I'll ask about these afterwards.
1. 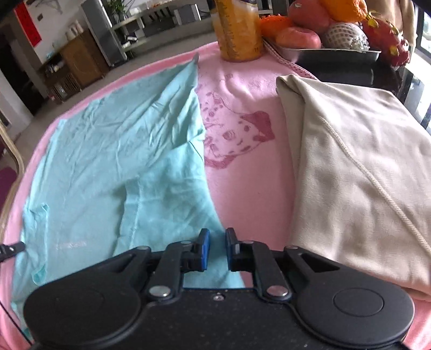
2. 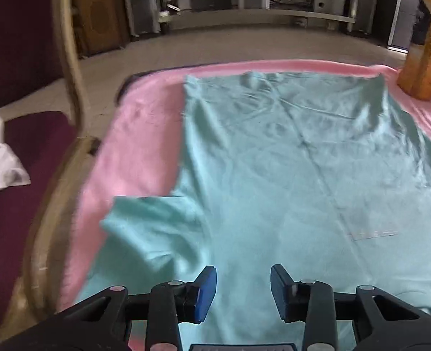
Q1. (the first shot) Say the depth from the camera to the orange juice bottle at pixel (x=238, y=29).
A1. Looks like 0.267 m.

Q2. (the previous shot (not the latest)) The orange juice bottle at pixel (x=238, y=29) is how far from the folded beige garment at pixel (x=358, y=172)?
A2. Somewhere around 0.303 m.

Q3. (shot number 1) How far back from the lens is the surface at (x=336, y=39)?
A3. Depth: 0.240 m.

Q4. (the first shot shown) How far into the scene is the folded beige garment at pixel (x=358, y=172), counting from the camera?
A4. I'd say 0.131 m.

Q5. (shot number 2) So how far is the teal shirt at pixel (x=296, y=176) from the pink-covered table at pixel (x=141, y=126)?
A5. Roughly 0.240 m in a straight line.

